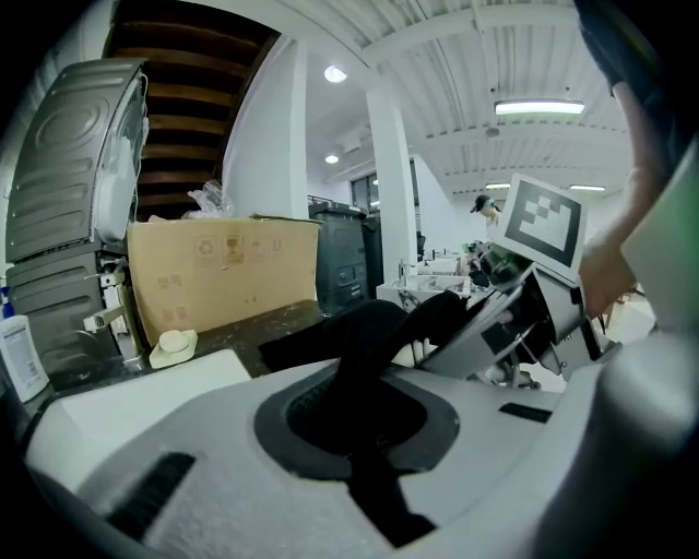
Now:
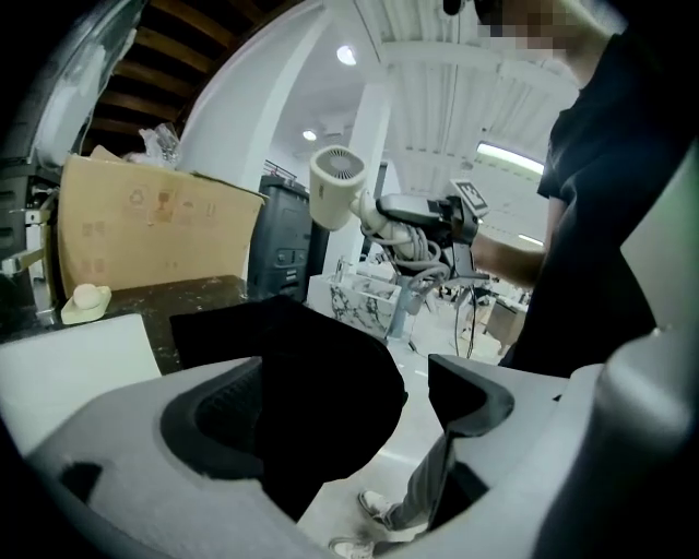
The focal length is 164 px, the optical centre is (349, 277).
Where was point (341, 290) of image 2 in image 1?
[410, 294]
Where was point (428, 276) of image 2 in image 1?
moved
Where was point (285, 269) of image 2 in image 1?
[349, 285]
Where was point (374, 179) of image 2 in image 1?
[409, 179]
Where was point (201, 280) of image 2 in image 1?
[281, 309]
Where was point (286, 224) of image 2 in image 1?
[340, 244]
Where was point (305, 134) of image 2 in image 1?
[327, 159]
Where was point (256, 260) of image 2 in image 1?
[321, 283]
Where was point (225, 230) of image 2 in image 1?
[293, 260]
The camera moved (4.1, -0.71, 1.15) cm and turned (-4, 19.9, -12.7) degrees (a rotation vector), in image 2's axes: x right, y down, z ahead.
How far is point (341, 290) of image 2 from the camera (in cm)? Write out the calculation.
Same point in image 1: (410, 294)
Lens distortion: small
With the camera's turn undone = (410, 294) rotated by (4, -19.9, 12.7) degrees = (347, 288)
Shift in x = 347 - 341 = 6 px, too small to triangulate
Estimated depth ≈ 81.3 cm
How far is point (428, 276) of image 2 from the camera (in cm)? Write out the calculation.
Same point in image 1: it moved, so can't triangulate
Estimated depth ≈ 20.8 cm
